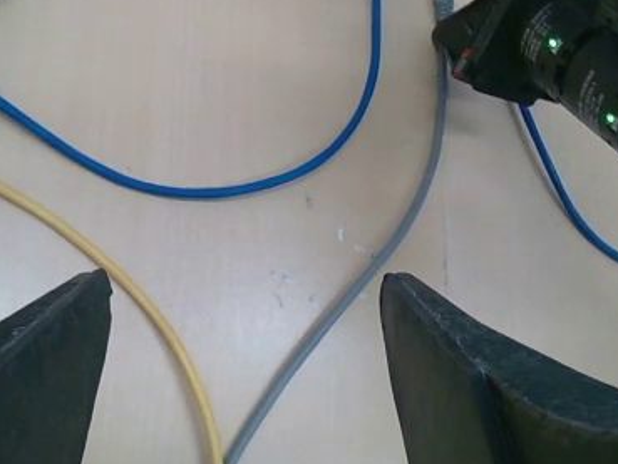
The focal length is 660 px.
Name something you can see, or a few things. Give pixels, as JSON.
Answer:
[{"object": "yellow cable", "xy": [168, 329]}]

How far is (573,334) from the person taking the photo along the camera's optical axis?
47.2 centimetres

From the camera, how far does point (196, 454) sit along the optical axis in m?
0.35

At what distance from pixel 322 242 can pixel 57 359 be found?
0.984 ft

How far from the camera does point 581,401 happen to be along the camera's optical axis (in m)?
0.08

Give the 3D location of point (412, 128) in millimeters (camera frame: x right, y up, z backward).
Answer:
(71, 72, -455)

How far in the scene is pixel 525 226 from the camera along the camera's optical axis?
475 millimetres

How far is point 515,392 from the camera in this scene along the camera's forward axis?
79 millimetres

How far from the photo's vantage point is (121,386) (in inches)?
13.44

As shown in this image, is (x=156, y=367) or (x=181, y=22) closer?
(x=156, y=367)

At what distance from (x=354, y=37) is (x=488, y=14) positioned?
0.302 feet

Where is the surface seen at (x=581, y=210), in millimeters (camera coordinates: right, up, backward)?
(204, 17, -501)

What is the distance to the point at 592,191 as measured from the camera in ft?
1.67

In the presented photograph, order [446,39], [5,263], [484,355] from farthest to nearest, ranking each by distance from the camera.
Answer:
[446,39] > [5,263] > [484,355]

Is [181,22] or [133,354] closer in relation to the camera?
[133,354]

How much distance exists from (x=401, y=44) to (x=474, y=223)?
0.14 meters

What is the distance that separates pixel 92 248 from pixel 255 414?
0.13m

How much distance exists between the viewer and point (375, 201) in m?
0.43
